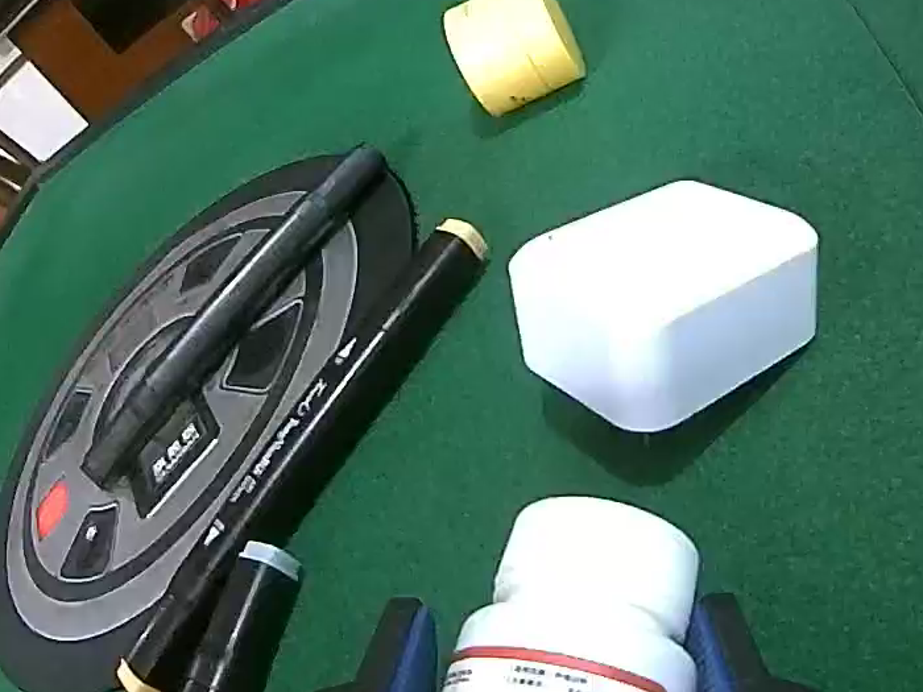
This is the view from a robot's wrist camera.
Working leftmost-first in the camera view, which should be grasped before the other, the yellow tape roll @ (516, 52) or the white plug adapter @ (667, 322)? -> the yellow tape roll
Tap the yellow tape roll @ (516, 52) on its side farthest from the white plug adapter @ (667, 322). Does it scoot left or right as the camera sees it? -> right
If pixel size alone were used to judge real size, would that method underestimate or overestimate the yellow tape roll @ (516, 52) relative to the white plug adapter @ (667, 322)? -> underestimate
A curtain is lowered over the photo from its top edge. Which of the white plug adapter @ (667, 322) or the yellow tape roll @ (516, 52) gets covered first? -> the yellow tape roll
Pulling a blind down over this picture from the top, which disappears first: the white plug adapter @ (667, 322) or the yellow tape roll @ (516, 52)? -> the yellow tape roll
